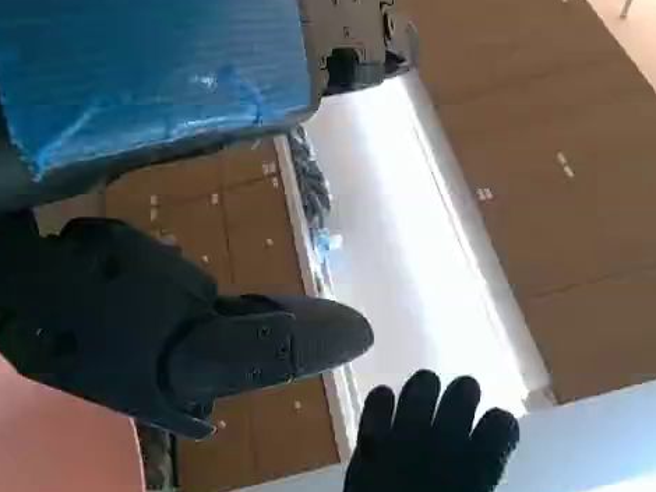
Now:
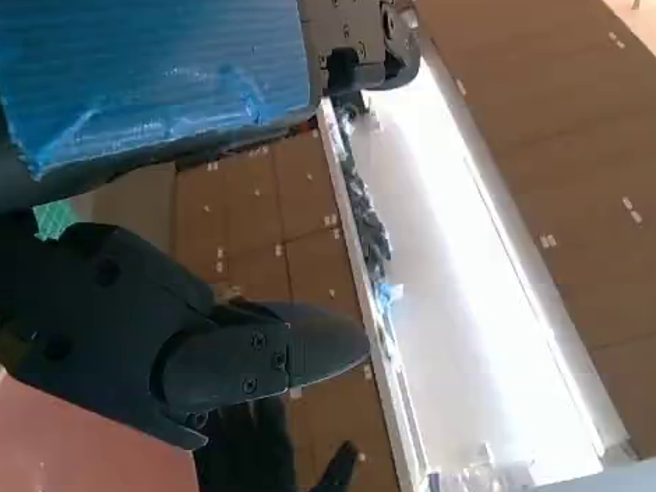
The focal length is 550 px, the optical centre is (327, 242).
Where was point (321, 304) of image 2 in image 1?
[259, 253]
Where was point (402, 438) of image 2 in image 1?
[338, 385]
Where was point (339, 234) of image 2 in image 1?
[278, 182]
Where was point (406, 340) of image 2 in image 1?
[343, 286]
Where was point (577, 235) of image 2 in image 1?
[512, 188]
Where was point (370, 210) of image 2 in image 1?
[311, 159]
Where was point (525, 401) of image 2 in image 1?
[457, 349]
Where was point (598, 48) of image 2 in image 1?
[541, 0]
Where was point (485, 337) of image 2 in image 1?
[421, 287]
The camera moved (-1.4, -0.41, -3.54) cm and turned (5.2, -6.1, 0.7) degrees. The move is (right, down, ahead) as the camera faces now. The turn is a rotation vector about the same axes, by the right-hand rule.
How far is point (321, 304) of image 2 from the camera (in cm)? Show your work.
Match in image 1: (259, 253)
Lens distortion: small
Corrected for the turn = (259, 253) rotated by (-5.2, 6.1, -0.7) degrees = (318, 303)
Parallax in x = 318 - 321 = -3 px, too small to triangulate
Depth ≈ 217.9 cm
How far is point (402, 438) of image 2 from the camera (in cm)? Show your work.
Match in image 1: (338, 385)
Lens distortion: small
Corrected for the turn = (338, 385) rotated by (-5.2, 6.1, -0.7) degrees = (400, 441)
Parallax in y = 441 - 438 = 3 px, too small to triangulate
Depth ≈ 178.3 cm
